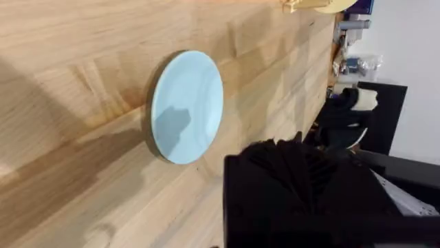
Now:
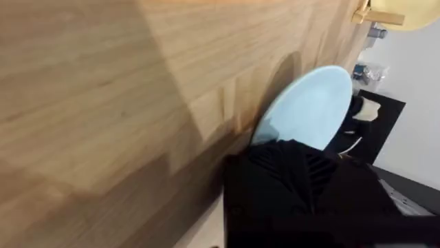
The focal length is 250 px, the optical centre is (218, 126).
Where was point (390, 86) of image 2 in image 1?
[388, 73]
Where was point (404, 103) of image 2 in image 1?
[406, 87]
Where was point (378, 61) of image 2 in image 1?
[370, 51]
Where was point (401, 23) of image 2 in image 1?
[326, 4]
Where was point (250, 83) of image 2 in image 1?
[120, 64]
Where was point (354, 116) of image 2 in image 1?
[353, 108]
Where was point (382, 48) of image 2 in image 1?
[371, 38]
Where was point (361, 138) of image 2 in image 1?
[366, 128]
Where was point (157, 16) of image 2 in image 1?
out of view
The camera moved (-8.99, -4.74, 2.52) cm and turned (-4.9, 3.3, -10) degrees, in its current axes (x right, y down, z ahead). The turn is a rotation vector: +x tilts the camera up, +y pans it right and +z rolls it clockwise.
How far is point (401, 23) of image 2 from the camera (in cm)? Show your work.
In image 1: (326, 4)
Lens distortion: small
With the camera's turn undone = (326, 4) rotated by (4.9, -3.3, 10) degrees = (335, 0)
Disparity in x = 335 - 401 = -66 px
Pixels from centre = 335 - 218 = 117 px
Depth = (focal length * move right - pixels from centre * move ahead) / disparity = (250 * (-8.99) - 117 * 2.52) / (-66) = (-2247.5 - 294.84) / (-66) = -2542.34 / (-66) = 38.5 cm
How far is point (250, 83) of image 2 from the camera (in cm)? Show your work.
In image 1: (120, 64)
Lens distortion: small
With the camera's turn undone = (120, 64) rotated by (4.9, -3.3, 10) degrees = (115, 21)
Disparity in x = 115 - 250 = -135 px
Pixels from centre = 115 - 218 = -103 px
Depth = (focal length * move right - pixels from centre * move ahead) / disparity = (250 * (-8.99) - (-103) * 2.52) / (-135) = (-2247.5 - (-259.56)) / (-135) = -1987.94 / (-135) = 14.7 cm
